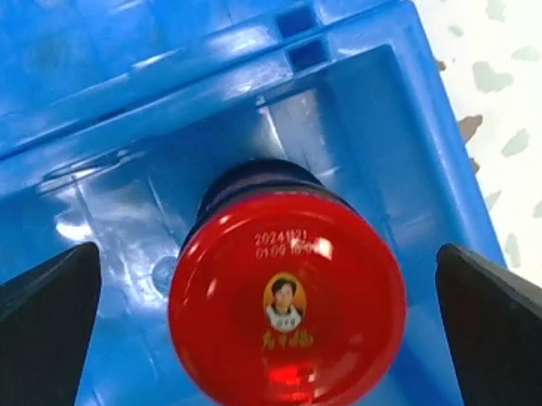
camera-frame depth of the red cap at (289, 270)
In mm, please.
156 mm
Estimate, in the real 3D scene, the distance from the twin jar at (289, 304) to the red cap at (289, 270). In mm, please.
9 mm
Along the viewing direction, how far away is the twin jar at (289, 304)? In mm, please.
158 mm
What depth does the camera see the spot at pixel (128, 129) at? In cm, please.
18 cm
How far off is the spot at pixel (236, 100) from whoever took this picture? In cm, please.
18 cm
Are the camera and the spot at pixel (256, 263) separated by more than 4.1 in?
yes
